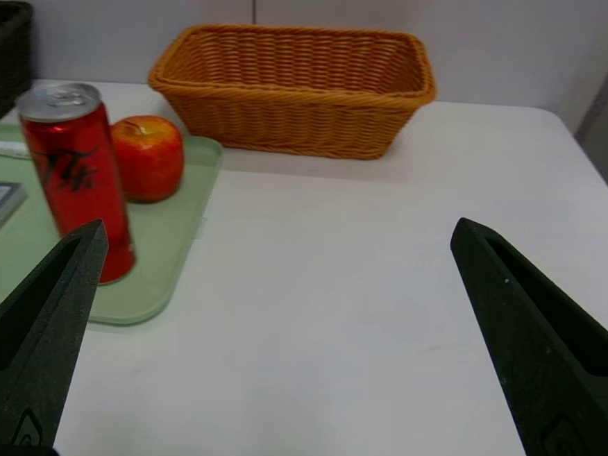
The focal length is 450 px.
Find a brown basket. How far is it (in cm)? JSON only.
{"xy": [298, 91], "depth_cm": 43.0}
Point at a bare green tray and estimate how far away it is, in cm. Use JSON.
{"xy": [132, 299], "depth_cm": 35.5}
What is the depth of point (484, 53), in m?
0.541
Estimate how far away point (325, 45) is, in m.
0.558
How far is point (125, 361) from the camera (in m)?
0.316
